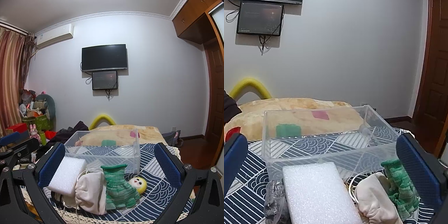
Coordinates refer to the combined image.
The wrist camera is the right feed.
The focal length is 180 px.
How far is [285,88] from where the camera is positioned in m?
1.66

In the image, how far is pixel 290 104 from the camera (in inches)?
37.65

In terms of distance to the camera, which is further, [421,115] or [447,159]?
[421,115]

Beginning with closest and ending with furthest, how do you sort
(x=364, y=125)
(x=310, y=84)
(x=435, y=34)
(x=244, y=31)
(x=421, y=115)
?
(x=364, y=125)
(x=244, y=31)
(x=310, y=84)
(x=435, y=34)
(x=421, y=115)

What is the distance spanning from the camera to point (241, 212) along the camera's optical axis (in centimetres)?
21.8

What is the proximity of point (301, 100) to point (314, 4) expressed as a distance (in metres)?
1.01

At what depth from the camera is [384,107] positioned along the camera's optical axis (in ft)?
7.50

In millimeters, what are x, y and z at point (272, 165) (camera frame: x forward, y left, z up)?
(255, 94, -86)

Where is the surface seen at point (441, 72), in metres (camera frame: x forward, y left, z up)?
(1.935, -1.346, 0.442)

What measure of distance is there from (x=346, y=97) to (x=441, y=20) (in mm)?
1609

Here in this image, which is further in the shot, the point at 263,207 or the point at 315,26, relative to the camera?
the point at 315,26

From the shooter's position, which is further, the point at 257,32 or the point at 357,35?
the point at 357,35

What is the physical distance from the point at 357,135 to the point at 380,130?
3.31 inches

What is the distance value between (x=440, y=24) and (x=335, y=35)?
4.690 feet

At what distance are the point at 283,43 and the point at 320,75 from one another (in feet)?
1.62

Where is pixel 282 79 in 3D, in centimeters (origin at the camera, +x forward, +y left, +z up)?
(161.1, 50.3, 30.0)

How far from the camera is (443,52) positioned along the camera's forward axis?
6.123 ft

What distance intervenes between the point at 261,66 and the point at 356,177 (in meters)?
1.50

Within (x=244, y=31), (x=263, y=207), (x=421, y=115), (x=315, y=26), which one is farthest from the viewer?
(x=421, y=115)

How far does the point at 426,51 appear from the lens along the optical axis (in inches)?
83.39

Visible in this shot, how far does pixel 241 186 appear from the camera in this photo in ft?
0.87

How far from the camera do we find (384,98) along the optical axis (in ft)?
7.31

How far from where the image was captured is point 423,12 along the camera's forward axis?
200.7cm
